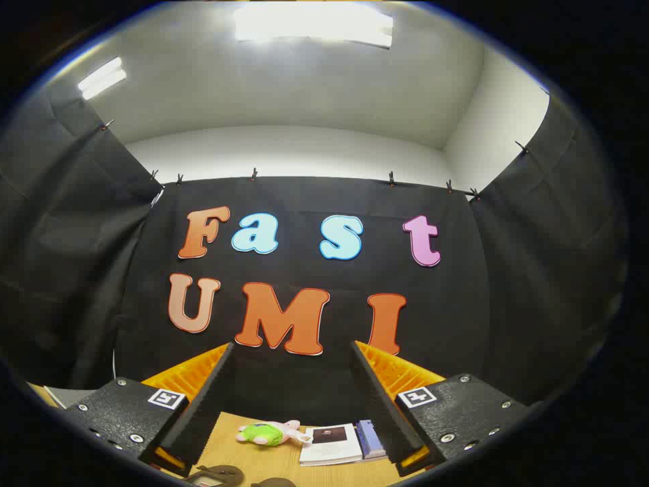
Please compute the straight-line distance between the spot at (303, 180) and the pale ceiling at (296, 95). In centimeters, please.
173
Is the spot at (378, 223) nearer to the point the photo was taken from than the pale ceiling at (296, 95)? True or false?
true
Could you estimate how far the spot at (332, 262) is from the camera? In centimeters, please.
94
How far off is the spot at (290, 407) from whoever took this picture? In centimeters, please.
64
